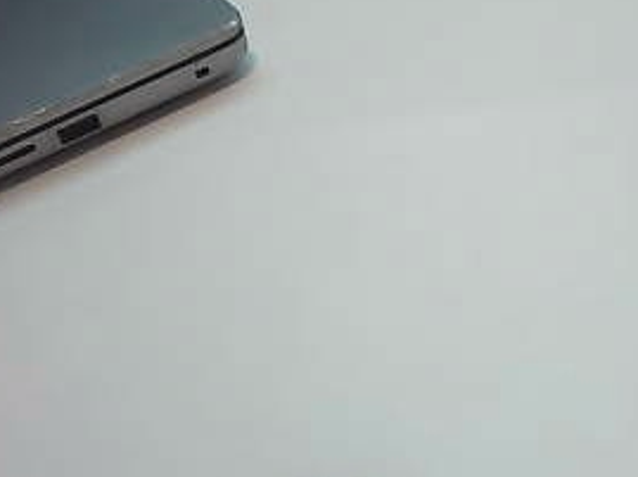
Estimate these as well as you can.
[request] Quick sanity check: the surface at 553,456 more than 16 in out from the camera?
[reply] No
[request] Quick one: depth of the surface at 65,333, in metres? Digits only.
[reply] 0.305
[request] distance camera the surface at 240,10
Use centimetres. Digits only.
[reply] 41.7
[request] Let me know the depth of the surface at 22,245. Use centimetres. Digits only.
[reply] 33.7
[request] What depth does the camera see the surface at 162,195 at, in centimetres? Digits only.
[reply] 34.0
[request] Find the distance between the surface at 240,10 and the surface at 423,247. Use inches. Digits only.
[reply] 6.3
